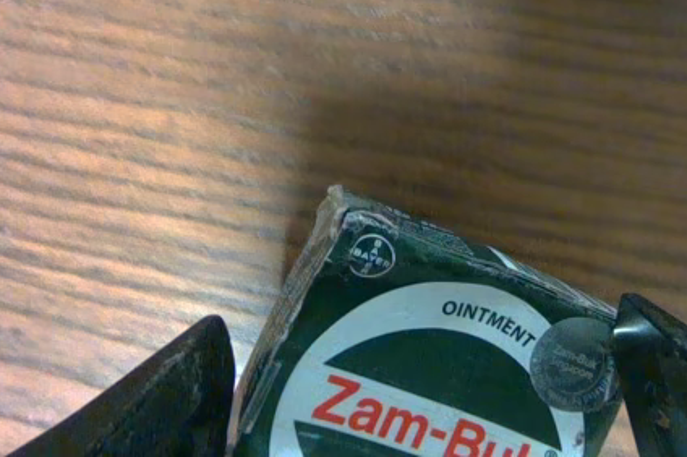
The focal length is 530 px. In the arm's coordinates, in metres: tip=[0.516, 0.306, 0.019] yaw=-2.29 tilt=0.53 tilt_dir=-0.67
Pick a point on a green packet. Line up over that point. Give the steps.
Green packet: at (431, 352)
Spot straight below the gripper: (408, 356)
Error right in the picture ≈ 0.004 m
Error up in the picture ≈ 0.005 m
Picture right, in the arm's axes = (cos(yaw), sin(yaw)) = (cos(-2.29), sin(-2.29)) = (-0.659, -0.752)
Picture up, in the arm's axes = (-sin(yaw), cos(yaw)) = (0.752, -0.659)
Move = error right · picture right + error up · picture up = 0.004 · (-0.659, -0.752) + 0.005 · (0.752, -0.659) = (0.001, -0.006) m
Goal = tip + move = (0.516, 0.306) + (0.001, -0.006) = (0.517, 0.300) m
Length of the move = √(0.001² + (-0.006)²) = 0.006 m
Lined up before the move (within 0.02 m)? 0.006 < 0.02, so yes
